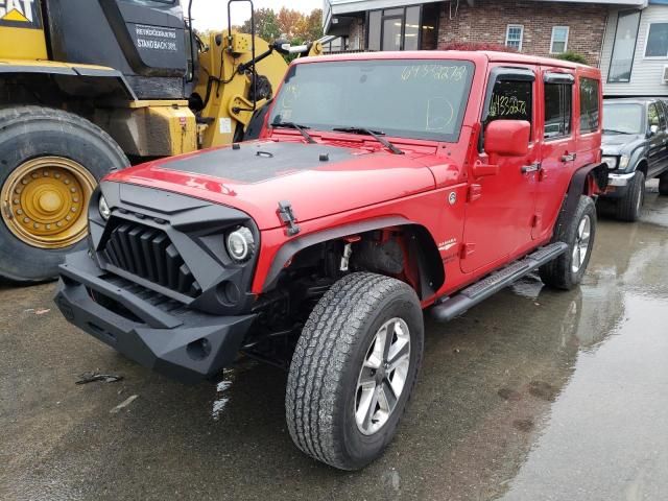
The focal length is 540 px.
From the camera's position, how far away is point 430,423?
9.75ft

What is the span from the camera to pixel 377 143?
10.9ft

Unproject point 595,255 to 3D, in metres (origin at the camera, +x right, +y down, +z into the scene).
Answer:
(3.11, 0.06, 6.45)

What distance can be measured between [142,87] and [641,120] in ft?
25.4

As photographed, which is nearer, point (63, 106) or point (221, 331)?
point (221, 331)

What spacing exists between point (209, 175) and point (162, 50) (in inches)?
132

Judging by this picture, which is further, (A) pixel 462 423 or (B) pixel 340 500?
(A) pixel 462 423

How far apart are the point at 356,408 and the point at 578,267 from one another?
352cm

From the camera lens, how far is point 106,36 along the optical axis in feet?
16.4

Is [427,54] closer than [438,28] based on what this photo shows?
Yes

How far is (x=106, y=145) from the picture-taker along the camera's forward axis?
4.86 metres

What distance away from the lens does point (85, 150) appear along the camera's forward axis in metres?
4.71

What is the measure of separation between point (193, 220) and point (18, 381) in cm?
190

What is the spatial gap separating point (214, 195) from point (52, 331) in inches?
91.9

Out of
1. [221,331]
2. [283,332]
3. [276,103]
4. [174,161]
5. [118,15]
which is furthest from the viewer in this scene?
[118,15]

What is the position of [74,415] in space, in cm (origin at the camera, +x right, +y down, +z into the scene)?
(-141, 90, 295)

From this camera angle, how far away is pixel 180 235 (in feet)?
7.49

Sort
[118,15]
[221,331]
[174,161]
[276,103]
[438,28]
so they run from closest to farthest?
[221,331], [174,161], [276,103], [118,15], [438,28]

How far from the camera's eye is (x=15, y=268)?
4453 mm

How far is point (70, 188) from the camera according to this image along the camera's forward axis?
481 centimetres

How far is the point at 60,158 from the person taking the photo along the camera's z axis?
4609mm

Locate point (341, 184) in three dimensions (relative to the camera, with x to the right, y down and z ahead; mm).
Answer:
(37, -312, 2549)

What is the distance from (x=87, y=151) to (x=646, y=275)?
567 cm
